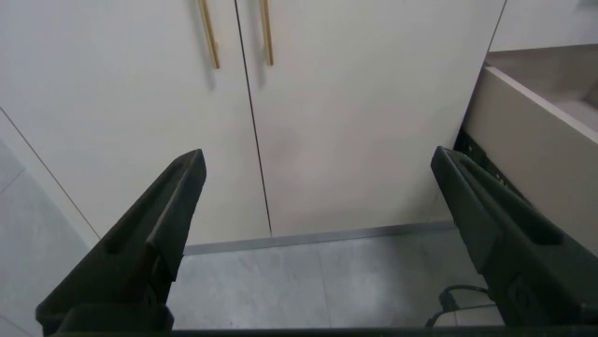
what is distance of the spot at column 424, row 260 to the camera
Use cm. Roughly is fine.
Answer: 82cm
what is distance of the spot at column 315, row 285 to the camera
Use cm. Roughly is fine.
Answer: 78cm
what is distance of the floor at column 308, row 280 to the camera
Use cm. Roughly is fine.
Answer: 79cm
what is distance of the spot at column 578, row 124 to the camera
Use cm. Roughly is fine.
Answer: 39cm
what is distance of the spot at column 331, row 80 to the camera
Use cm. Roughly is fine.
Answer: 51cm
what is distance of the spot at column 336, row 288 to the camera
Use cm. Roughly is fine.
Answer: 77cm
